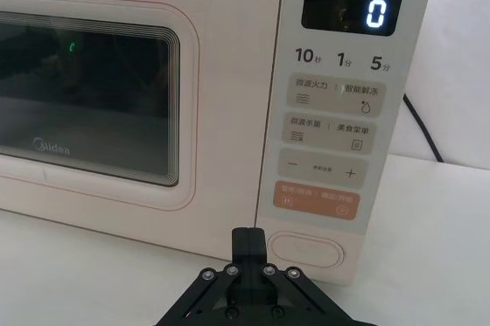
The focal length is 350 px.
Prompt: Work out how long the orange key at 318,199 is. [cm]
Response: 5.8 centimetres

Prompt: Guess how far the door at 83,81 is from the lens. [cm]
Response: 25.3 centimetres

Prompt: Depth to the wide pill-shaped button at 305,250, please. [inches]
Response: 10.1 inches

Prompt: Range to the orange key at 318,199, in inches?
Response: 9.4 inches

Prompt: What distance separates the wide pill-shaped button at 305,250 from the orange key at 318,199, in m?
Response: 0.046 metres

